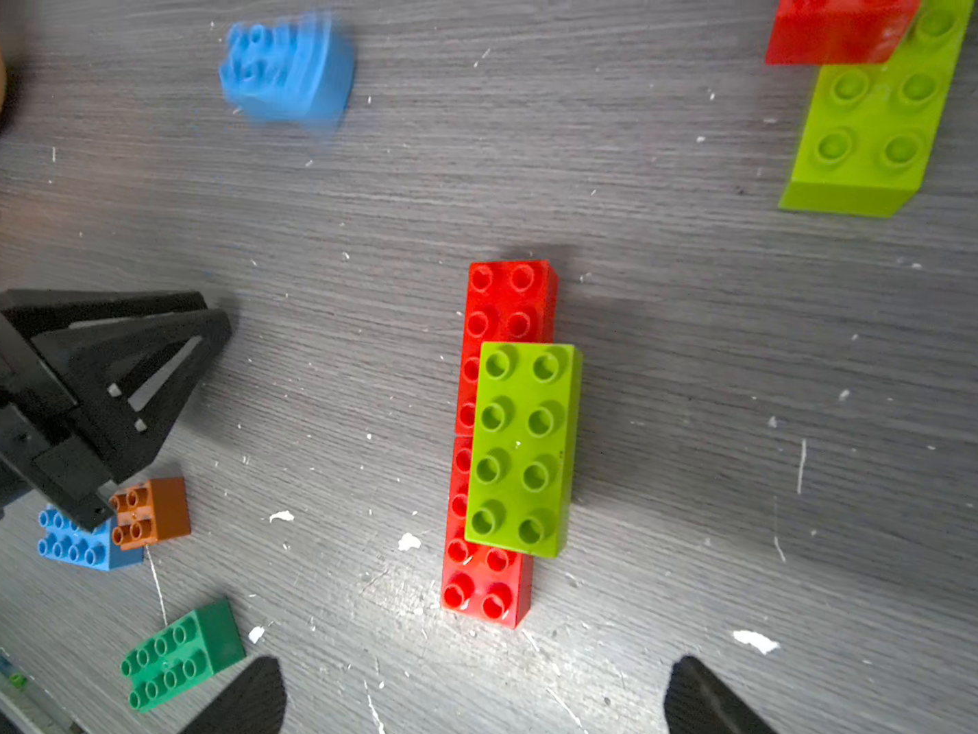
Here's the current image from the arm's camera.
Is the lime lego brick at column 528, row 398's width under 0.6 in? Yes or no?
no
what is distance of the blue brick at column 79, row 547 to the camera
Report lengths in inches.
roughly 10.7 in
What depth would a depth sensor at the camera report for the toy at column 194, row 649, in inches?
roughly 9.3 in
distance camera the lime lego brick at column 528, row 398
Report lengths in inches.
roughly 5.9 in
